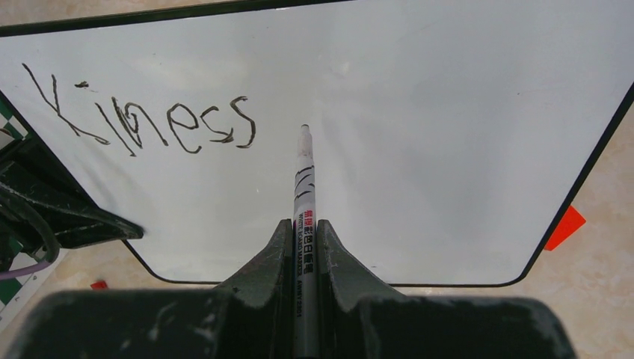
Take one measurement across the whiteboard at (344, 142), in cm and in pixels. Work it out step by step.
True size ~ 41.2 cm
Opposite edges: (45, 142), (597, 142)
Size in pixels = 597 - 45 = 552 px
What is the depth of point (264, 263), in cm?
9.1
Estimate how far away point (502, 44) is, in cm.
18.1
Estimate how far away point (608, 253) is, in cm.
35.8
